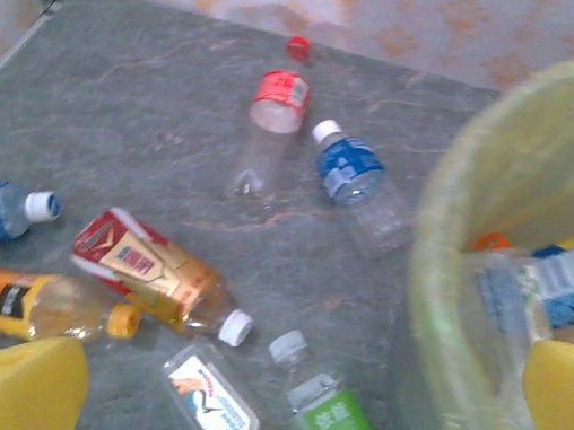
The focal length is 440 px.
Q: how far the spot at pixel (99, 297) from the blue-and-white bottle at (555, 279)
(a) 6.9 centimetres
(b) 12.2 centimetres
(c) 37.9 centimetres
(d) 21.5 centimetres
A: c
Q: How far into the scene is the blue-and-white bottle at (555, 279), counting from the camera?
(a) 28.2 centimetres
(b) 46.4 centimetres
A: a
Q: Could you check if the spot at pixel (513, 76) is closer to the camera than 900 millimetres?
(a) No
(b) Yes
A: b
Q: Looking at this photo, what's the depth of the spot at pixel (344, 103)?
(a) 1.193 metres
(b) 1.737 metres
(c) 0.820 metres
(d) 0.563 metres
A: d
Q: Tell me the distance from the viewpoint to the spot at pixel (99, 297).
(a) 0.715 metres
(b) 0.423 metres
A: b
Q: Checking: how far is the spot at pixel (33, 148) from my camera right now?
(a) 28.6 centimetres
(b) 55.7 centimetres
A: b
